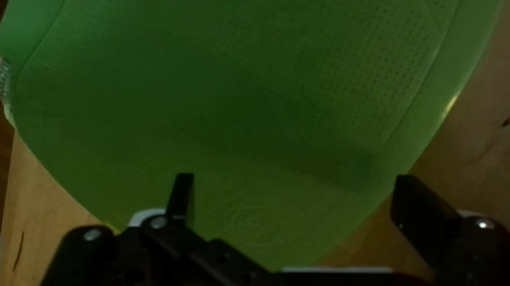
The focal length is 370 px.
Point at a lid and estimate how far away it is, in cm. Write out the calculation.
Pixel: (225, 75)
Opposite edges: (6, 116), (444, 116)
Apparent size = 444 − 6 = 438 px
Real size ≈ 21.7 cm
Depth = focal length × real size ÷ apparent size = 370 × 21.7 ÷ 438 = 18.3 cm
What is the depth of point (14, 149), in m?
0.517
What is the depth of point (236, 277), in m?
0.085
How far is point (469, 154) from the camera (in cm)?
36.2
